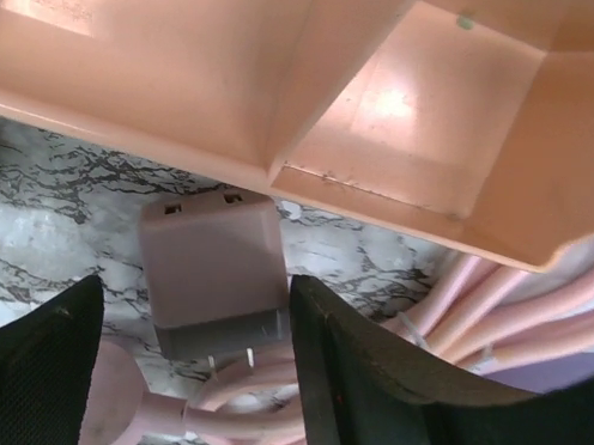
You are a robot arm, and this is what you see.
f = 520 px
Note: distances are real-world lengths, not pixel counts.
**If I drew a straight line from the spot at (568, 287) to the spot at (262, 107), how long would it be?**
12.1 centimetres

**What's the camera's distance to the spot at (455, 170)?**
17.8 centimetres

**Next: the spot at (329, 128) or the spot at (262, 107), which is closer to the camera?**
The spot at (262, 107)

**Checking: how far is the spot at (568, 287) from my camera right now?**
18.4 centimetres

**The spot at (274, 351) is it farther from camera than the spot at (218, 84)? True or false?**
True

